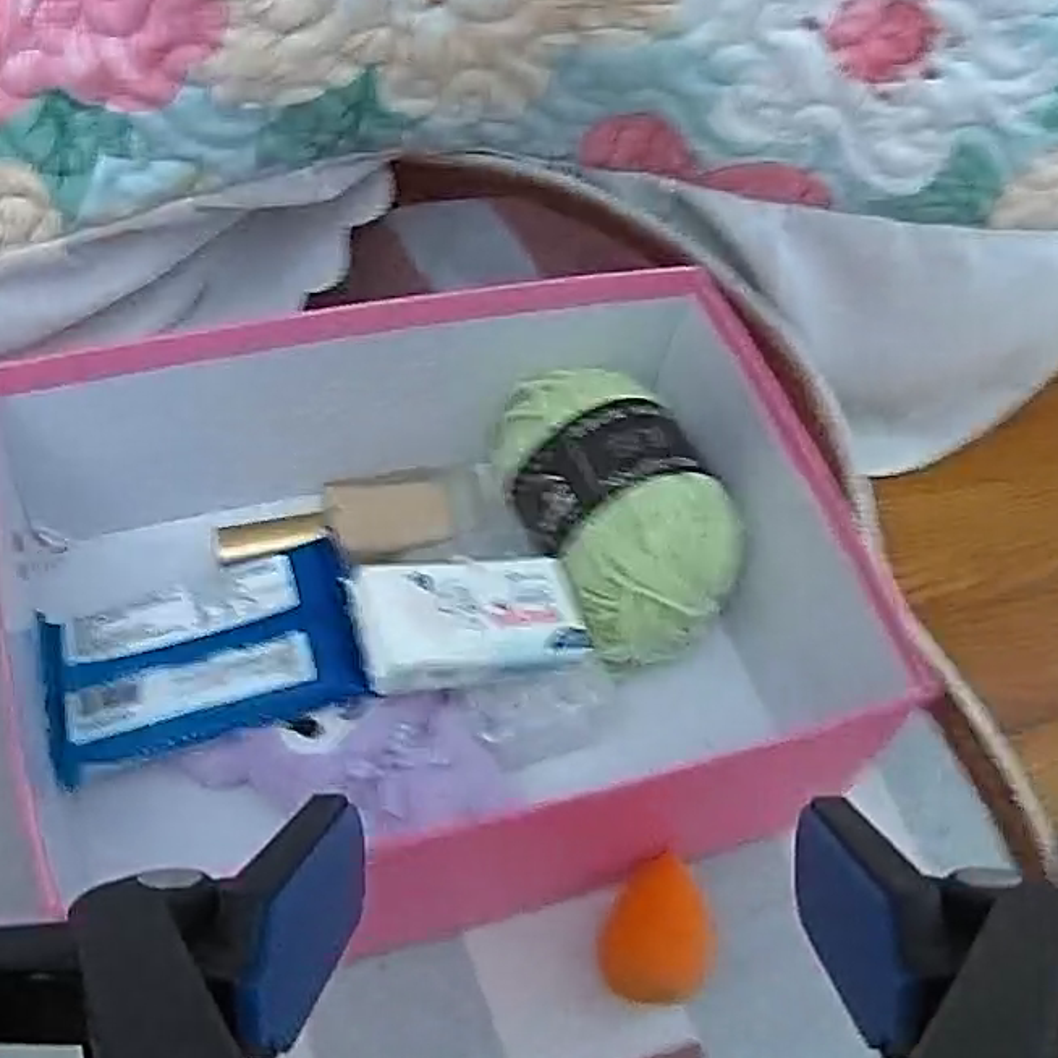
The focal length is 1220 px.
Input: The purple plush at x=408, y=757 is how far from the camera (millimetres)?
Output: The camera is 419 millimetres from the purple plush at x=408, y=757.
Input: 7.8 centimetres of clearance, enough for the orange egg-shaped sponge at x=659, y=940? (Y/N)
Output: Y
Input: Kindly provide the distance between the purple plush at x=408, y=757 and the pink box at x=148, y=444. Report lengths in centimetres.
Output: That's roughly 16.2 centimetres.
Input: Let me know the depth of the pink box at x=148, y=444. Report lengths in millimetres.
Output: Its depth is about 454 millimetres.
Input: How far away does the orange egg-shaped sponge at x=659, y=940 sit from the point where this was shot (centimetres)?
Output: That's 40.4 centimetres.
